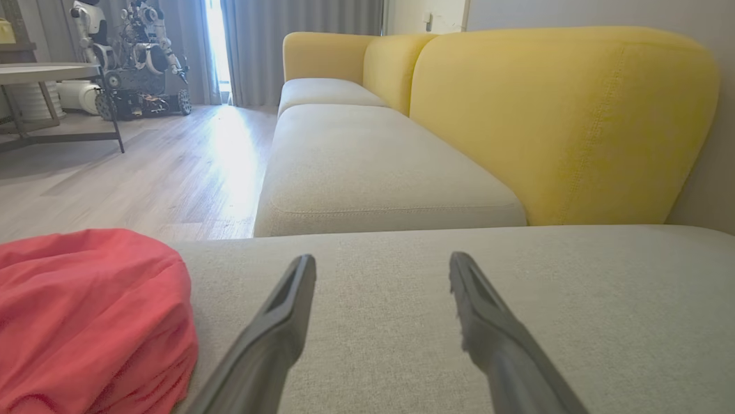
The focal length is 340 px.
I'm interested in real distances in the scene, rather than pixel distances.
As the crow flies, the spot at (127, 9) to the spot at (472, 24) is 2.78 m.
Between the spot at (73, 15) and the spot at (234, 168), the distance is 2.28 m.
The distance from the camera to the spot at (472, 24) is 1.70 m.
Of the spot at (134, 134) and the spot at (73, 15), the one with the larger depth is the spot at (73, 15).
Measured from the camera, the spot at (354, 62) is 2.70 m away.
